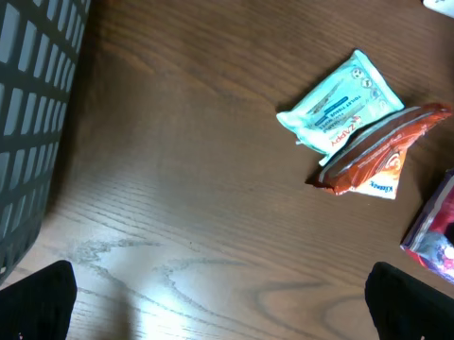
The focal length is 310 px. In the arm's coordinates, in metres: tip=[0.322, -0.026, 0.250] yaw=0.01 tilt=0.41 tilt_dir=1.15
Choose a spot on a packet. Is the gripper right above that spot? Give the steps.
Packet: pixel (352, 99)
Going straight down, the gripper lands at: (177, 180)
Gap right in the picture: about 0.190 m
Gap up in the picture: about 0.092 m
Picture right, in the arm's axes = (cos(yaw), sin(yaw)) = (cos(0.01), sin(0.01)) = (1.000, 0.010)
Picture up, in the arm's axes = (-sin(yaw), cos(yaw)) = (-0.010, 1.000)
Move = gap right * picture right + gap up * picture up = 0.190 * (1.000, 0.010) + 0.092 * (-0.010, 1.000) = (0.189, 0.094) m
Target = tip + move = (0.322, -0.026) + (0.189, 0.094) = (0.511, 0.068) m
Distance to move = sqrt(0.189^2 + 0.094^2) = 0.211 m
Lined up (within 0.02 m)? 0.211 >= 0.02, so no
